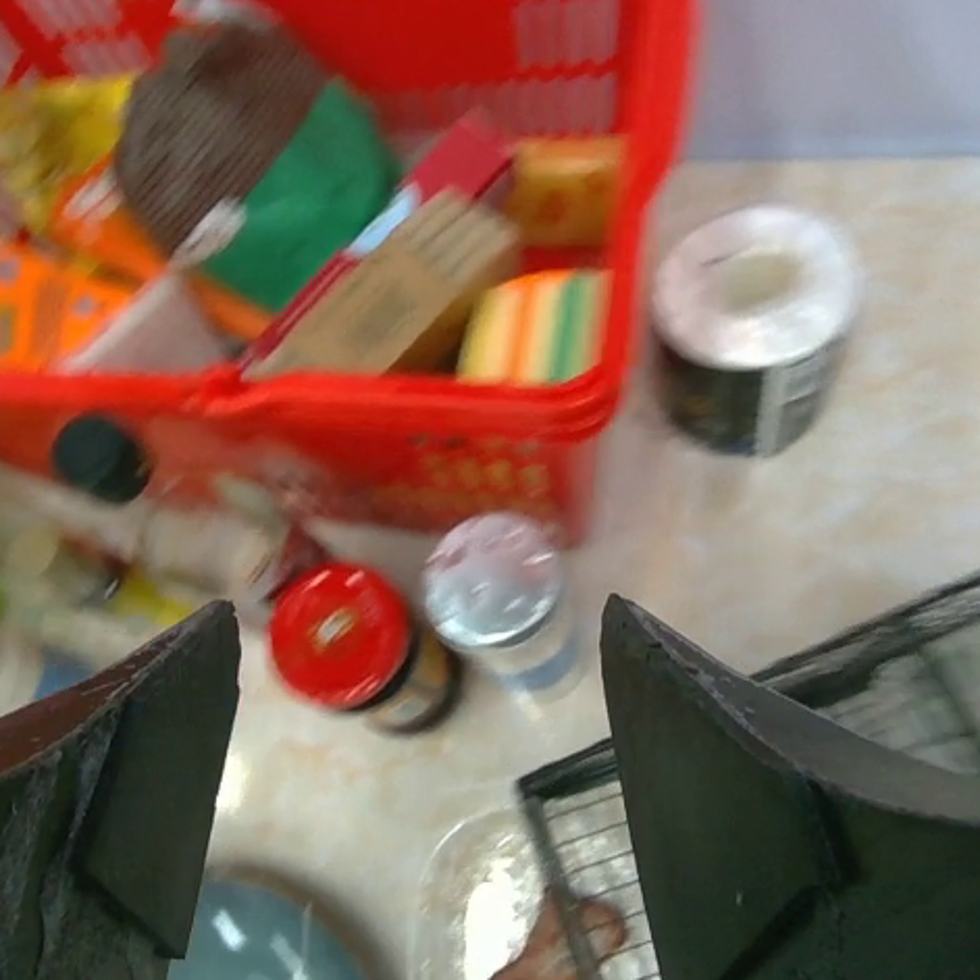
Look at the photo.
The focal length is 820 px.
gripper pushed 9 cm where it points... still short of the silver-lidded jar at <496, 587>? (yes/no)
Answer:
yes
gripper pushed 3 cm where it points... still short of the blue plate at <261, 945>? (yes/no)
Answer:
no
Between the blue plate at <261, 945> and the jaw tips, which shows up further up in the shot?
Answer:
the jaw tips
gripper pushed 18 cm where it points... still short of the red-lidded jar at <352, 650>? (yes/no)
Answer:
no
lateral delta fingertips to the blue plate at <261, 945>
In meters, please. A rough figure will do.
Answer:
left by 0.09 m
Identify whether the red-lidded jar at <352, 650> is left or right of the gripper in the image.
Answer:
left
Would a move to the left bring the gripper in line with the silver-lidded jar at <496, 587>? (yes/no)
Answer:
no
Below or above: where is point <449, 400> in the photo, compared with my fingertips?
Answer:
above
